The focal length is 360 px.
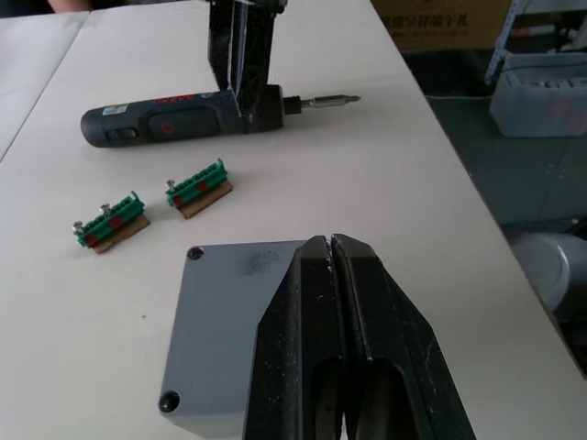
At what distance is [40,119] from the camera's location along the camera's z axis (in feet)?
1.162

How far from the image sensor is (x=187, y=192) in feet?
0.866

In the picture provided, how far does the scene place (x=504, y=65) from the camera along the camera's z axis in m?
1.247

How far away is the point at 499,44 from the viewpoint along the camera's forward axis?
4.152ft

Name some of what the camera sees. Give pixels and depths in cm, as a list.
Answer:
- flat grey lid (225, 313): 15.8 cm

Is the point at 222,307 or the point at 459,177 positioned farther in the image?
the point at 459,177

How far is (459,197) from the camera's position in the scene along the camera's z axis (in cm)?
26.1

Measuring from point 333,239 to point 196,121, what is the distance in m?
0.239

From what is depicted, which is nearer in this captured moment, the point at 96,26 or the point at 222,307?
the point at 222,307

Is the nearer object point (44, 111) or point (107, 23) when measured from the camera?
point (44, 111)

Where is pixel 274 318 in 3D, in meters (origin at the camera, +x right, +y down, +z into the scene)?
(-0.004, 0.018, 0.065)

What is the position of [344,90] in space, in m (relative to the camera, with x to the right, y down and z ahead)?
(0.048, -0.124, 0.348)

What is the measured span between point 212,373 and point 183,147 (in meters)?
0.221

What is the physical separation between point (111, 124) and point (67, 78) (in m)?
0.168

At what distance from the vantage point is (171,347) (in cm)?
14.9

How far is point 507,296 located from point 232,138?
0.239 m

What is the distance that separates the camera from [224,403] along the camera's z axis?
0.135m

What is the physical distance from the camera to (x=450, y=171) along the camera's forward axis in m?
0.276
